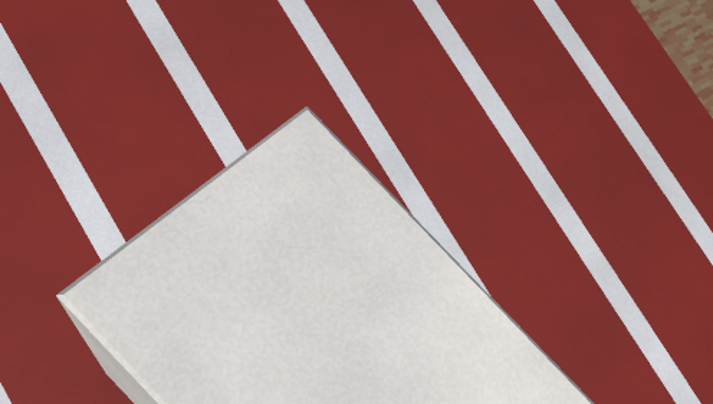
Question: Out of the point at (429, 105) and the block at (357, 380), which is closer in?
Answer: The block at (357, 380) is closer.

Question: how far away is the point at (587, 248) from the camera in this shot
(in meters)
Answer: About 0.239m.

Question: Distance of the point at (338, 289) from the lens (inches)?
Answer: That's 5.3in.

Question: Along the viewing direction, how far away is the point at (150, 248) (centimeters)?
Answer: 13.0cm from the camera.

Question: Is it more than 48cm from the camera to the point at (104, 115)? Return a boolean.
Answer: False

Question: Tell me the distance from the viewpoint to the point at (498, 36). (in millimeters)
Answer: Roughly 261mm from the viewpoint.

